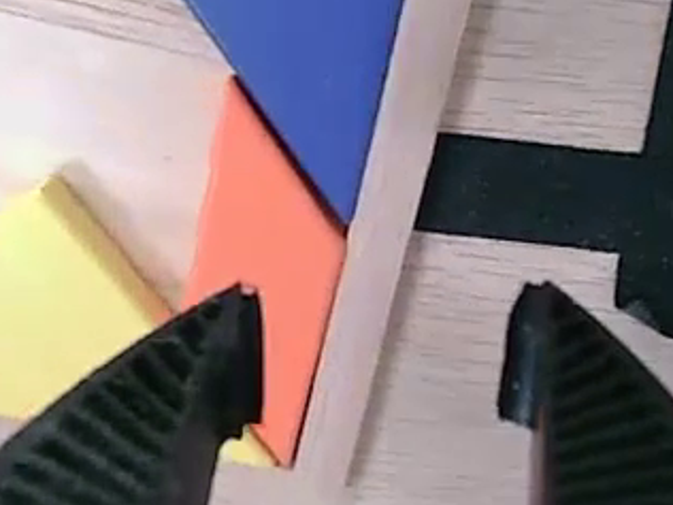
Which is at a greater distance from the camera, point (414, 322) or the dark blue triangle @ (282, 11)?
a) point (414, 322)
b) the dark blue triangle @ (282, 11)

a) point (414, 322)

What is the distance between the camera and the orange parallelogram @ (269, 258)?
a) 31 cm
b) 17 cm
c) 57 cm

b) 17 cm

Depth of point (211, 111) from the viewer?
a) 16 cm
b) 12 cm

a) 16 cm

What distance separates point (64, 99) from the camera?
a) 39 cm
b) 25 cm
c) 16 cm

c) 16 cm

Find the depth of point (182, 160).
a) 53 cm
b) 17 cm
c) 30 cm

b) 17 cm

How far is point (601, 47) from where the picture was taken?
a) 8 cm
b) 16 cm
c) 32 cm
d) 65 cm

b) 16 cm

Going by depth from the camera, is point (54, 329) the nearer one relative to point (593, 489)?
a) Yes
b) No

b) No

